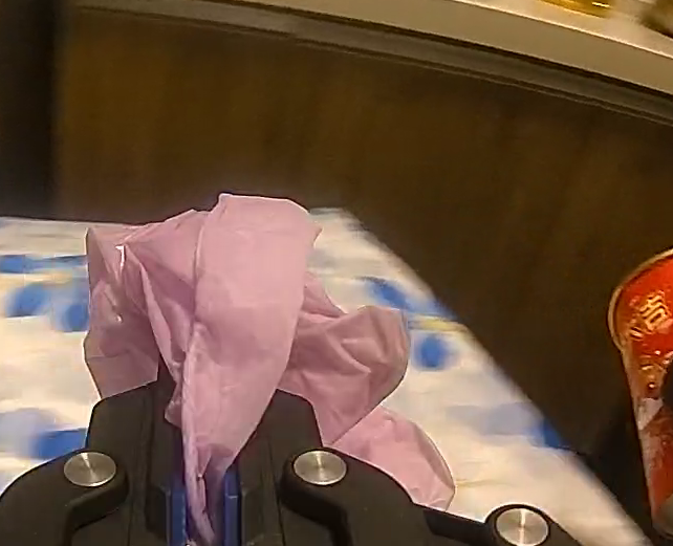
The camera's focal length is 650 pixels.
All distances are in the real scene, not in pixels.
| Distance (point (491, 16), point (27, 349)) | 65.3 centimetres. |
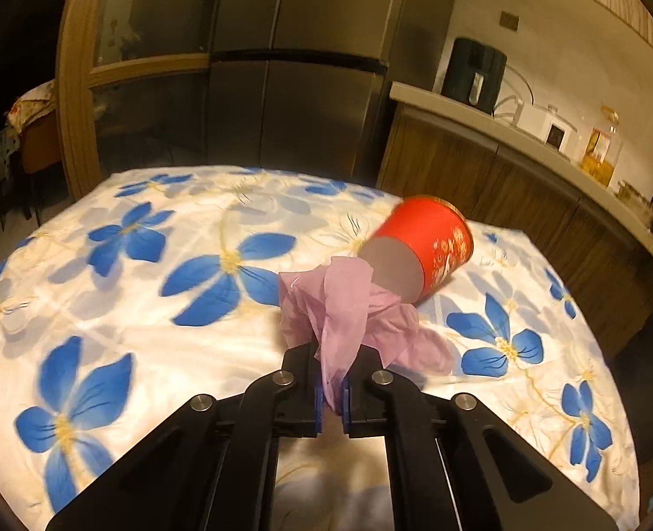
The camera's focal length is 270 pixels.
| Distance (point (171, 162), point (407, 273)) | 121.2 centimetres. |
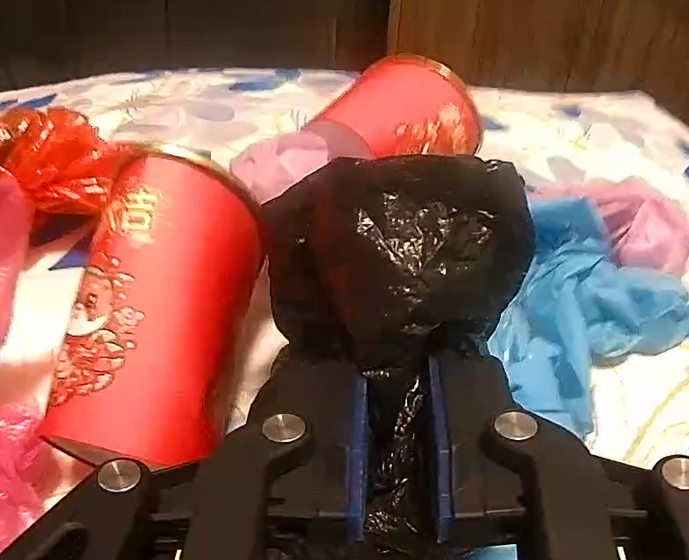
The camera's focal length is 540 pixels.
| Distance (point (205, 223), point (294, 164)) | 6.7 centimetres. |
